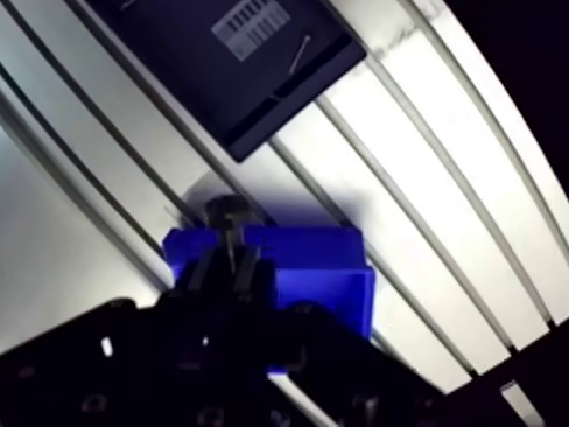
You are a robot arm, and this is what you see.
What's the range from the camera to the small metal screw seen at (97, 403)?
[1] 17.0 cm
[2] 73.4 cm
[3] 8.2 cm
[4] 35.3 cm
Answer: 3
